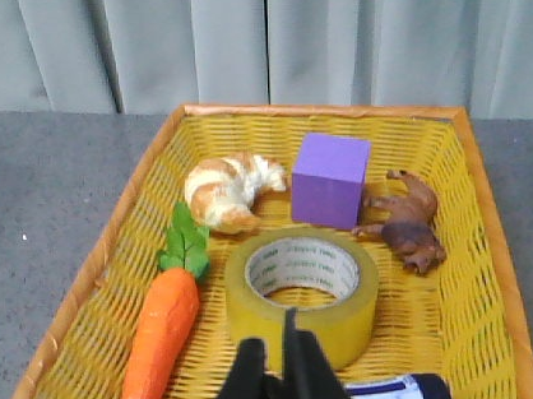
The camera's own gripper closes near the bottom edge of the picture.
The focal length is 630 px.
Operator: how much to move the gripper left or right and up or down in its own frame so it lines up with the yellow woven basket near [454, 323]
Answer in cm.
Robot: right: 12.8 centimetres and down: 16.1 centimetres
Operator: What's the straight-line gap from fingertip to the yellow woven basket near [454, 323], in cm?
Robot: 36.1 centimetres
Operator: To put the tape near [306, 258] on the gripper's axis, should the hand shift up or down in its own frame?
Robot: down
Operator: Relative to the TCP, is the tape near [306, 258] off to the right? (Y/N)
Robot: Y
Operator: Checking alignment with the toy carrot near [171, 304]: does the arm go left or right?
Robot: left
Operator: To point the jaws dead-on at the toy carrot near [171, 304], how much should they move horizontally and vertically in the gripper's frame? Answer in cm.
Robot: left: 7.4 centimetres and down: 14.8 centimetres
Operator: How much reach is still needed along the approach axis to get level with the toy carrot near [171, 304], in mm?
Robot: 299 millimetres
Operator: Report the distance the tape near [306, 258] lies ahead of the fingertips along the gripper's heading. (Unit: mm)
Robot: 346 millimetres
